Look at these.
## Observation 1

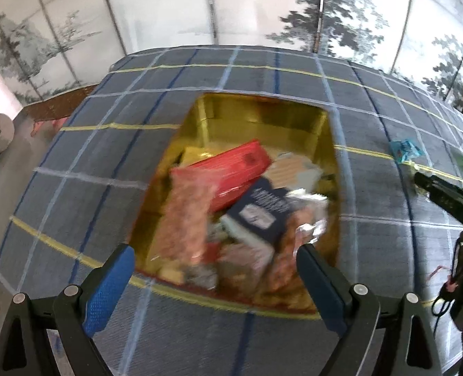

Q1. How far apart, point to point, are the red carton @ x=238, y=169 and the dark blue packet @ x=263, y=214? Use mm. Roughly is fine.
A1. In the real scene, the red carton @ x=238, y=169 and the dark blue packet @ x=263, y=214 are separated by 57 mm, point to point.

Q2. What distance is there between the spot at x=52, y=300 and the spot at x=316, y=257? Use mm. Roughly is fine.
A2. The 3D distance between the spot at x=52, y=300 and the spot at x=316, y=257 comes to 114 mm.

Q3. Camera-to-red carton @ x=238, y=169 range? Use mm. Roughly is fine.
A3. The red carton @ x=238, y=169 appears at a camera distance of 219 mm.

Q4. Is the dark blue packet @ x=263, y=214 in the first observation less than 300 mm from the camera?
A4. yes

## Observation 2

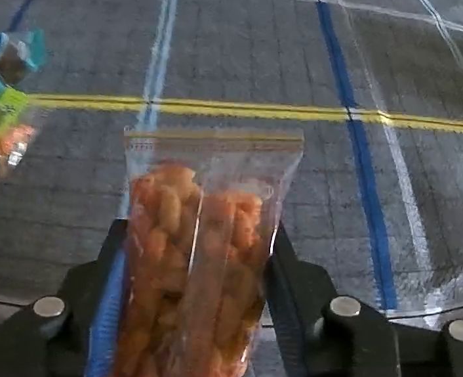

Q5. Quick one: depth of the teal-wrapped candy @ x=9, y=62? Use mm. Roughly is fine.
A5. Relative to the camera, the teal-wrapped candy @ x=9, y=62 sits at a depth of 177 mm.

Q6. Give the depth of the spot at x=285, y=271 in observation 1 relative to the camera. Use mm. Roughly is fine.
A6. The estimated depth of the spot at x=285, y=271 in observation 1 from the camera is 152 mm.

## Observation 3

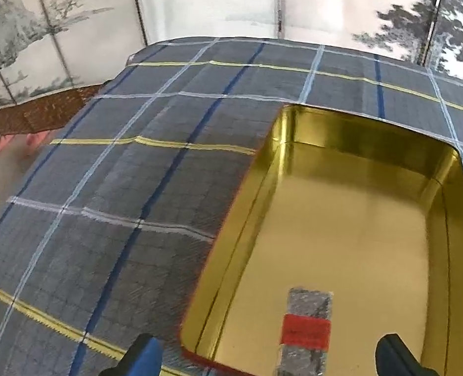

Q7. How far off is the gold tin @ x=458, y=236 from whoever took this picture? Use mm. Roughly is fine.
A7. The camera depth at the gold tin @ x=458, y=236 is 195 mm.

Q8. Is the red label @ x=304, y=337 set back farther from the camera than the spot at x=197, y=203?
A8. no

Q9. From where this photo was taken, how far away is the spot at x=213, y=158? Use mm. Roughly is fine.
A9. In this image, the depth of the spot at x=213, y=158 is roughly 310 mm.

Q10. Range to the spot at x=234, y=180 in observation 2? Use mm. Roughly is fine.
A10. Seen from the camera, the spot at x=234, y=180 in observation 2 lies at a depth of 115 mm.

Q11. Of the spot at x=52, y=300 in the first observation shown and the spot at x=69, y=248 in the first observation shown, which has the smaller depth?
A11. Measured from the camera, the closer of the spot at x=52, y=300 in the first observation shown and the spot at x=69, y=248 in the first observation shown is the spot at x=52, y=300 in the first observation shown.

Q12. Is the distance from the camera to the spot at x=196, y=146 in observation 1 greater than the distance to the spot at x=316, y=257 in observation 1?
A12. yes

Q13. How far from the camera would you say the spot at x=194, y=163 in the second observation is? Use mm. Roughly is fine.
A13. In camera coordinates, the spot at x=194, y=163 in the second observation has a depth of 118 mm.

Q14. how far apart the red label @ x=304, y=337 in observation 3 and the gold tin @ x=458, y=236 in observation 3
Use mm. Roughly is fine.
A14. The distance from the red label @ x=304, y=337 in observation 3 to the gold tin @ x=458, y=236 in observation 3 is 159 mm.

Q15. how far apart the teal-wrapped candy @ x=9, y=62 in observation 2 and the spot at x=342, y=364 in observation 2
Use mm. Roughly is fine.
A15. Measured point to point, the teal-wrapped candy @ x=9, y=62 in observation 2 and the spot at x=342, y=364 in observation 2 are 197 mm apart.

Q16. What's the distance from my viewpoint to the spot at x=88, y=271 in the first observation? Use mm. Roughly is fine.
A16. The spot at x=88, y=271 in the first observation sits 188 mm from the camera.

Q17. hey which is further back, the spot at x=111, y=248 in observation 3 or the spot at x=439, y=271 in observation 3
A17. Measured from the camera, the farther of the spot at x=111, y=248 in observation 3 and the spot at x=439, y=271 in observation 3 is the spot at x=111, y=248 in observation 3.

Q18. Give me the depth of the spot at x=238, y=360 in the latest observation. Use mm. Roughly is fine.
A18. The spot at x=238, y=360 in the latest observation sits 173 mm from the camera.

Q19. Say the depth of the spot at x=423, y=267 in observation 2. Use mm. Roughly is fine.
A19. From where the picture was taken, the spot at x=423, y=267 in observation 2 is about 161 mm away.

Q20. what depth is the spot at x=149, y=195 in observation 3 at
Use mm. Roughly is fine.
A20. The distance from the camera to the spot at x=149, y=195 in observation 3 is 284 mm.

